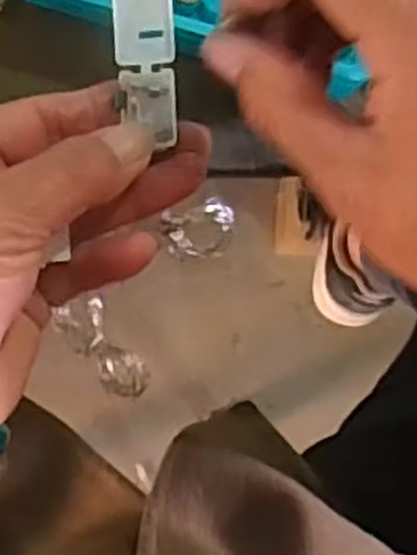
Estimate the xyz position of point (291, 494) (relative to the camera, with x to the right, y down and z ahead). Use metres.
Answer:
(0.037, 0.097, 0.404)

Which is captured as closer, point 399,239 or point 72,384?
point 399,239

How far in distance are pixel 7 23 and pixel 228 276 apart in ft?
2.34

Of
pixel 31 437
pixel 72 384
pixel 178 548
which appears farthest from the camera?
pixel 72 384

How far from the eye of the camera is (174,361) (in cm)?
104.3

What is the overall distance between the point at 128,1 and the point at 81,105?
1.45 inches

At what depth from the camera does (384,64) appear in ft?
0.74

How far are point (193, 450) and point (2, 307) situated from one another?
20.3cm

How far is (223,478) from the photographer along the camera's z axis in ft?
1.38

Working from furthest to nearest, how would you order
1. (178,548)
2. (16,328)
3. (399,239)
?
(178,548) > (16,328) > (399,239)

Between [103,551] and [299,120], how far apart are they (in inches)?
10.35

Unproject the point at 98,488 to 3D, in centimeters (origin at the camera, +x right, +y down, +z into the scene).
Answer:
(-5.4, 10.4, 43.9)

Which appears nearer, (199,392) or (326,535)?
(326,535)

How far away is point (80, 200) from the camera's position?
0.26 m

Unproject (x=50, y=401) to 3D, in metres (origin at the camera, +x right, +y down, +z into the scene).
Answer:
(-0.184, 0.145, 1.029)

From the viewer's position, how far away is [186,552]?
0.39 metres

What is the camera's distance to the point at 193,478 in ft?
1.38

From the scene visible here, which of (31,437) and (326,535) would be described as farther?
(31,437)

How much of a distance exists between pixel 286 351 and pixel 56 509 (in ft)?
2.05

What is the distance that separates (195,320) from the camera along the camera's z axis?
1039mm

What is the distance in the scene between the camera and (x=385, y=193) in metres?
0.24

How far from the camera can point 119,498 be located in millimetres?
434

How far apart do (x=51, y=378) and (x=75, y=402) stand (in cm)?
4.0
